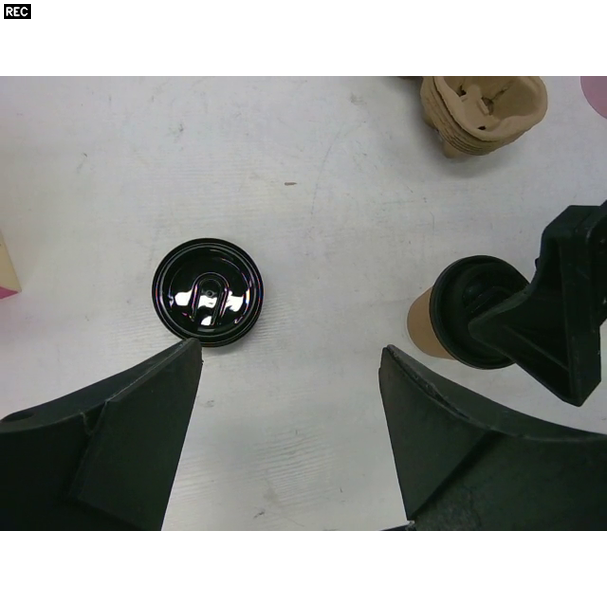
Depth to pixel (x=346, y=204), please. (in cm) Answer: roughly 38.7cm
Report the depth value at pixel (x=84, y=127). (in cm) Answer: roughly 36.4cm
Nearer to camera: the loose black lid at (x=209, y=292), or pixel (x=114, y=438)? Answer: pixel (x=114, y=438)
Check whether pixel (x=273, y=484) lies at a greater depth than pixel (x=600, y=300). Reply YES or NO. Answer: YES
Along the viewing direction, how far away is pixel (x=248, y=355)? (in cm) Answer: roughly 34.9cm
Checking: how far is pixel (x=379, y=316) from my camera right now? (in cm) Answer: roughly 37.2cm
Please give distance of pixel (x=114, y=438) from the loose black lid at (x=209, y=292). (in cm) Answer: roughly 24.2cm
